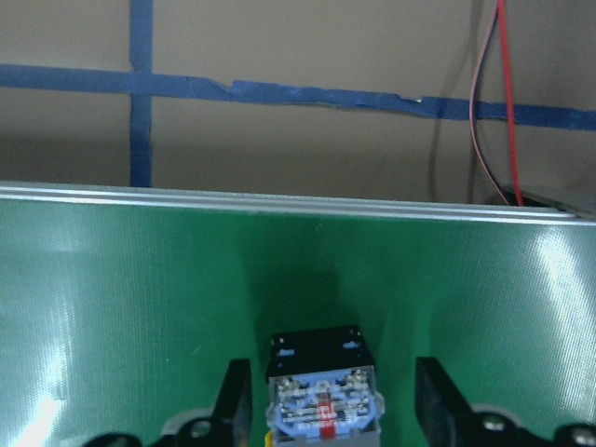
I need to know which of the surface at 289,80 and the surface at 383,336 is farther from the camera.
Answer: the surface at 289,80
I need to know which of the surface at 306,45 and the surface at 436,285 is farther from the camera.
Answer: the surface at 306,45
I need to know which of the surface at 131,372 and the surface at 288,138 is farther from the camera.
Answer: the surface at 288,138
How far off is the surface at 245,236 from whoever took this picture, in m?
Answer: 0.15 m
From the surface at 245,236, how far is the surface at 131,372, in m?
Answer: 0.07 m
